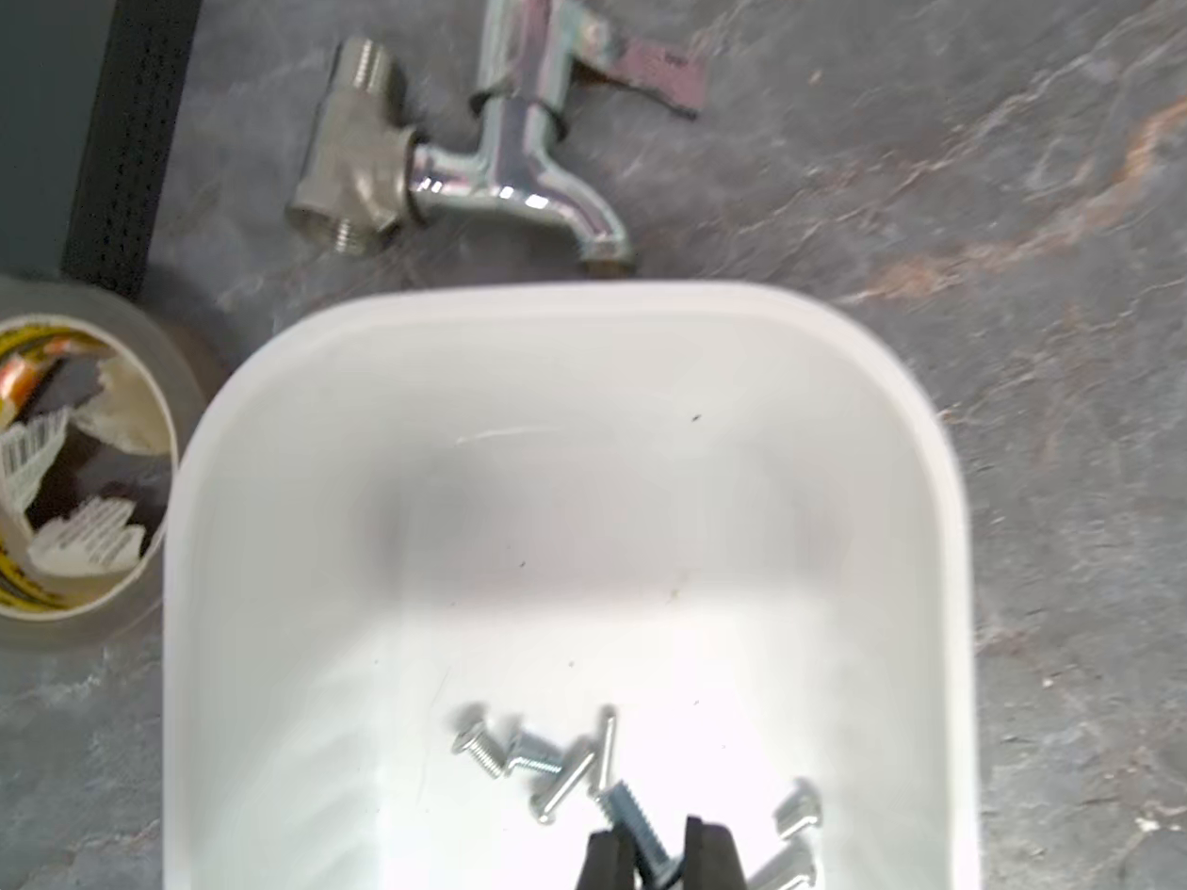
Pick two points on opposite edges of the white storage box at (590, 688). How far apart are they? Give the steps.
Real span ≈ 16.2 cm
Edge pixels: (164, 688), (975, 688)
Span in the image = 975 − 164 = 811 px
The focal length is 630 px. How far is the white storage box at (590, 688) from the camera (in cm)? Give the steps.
Depth = focal length × real span ÷ span in the image = 630 × 16.2 ÷ 811 = 12.6 cm
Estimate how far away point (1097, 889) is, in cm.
18.3
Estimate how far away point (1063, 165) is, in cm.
19.0
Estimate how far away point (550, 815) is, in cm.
18.6
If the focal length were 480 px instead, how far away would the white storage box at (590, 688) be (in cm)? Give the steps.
Depth = focal length × real span ÷ span in the image = 480 × 16.2 ÷ 811 = 9.6 cm
